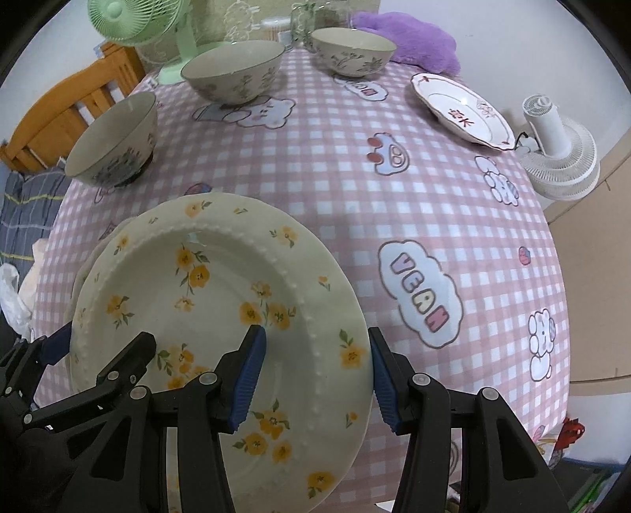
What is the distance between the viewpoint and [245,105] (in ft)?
0.83

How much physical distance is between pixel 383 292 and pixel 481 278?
103 millimetres

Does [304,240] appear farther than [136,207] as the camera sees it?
No

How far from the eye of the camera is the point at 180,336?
0.437 feet

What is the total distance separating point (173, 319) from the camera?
0.447 feet

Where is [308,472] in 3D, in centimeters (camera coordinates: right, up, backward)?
(-0.2, -9.4, -8.4)

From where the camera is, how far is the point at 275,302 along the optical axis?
125 millimetres

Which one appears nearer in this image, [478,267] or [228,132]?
[478,267]

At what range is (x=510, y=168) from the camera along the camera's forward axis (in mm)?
242

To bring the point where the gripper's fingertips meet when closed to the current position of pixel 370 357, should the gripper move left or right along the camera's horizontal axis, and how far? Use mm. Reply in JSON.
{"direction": "right", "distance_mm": 24}

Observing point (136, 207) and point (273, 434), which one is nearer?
point (273, 434)

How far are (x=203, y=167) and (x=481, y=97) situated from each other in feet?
1.44

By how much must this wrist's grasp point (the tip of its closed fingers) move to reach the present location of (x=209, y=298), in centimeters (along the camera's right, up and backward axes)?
(-6.5, 2.0, -0.9)

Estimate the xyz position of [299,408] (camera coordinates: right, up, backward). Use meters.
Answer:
(-0.007, -0.066, -0.104)

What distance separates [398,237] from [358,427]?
6.03 inches

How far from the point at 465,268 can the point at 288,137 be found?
21.8cm

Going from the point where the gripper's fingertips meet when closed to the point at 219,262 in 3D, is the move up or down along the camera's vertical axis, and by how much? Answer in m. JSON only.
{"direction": "up", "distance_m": 0.041}

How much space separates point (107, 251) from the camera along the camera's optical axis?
129mm

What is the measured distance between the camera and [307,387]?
0.10 meters

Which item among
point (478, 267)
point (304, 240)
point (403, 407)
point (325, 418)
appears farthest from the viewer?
point (478, 267)

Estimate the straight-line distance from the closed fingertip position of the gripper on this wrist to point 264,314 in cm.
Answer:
3.1

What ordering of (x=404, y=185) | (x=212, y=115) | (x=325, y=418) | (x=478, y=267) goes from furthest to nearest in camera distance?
1. (x=212, y=115)
2. (x=404, y=185)
3. (x=478, y=267)
4. (x=325, y=418)

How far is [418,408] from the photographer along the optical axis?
6.6cm

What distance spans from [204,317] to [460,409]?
5.50 inches

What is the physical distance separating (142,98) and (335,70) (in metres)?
0.26

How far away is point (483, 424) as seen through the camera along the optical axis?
0.164ft

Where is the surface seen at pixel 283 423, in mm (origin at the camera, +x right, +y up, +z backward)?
(-16, -79, -107)
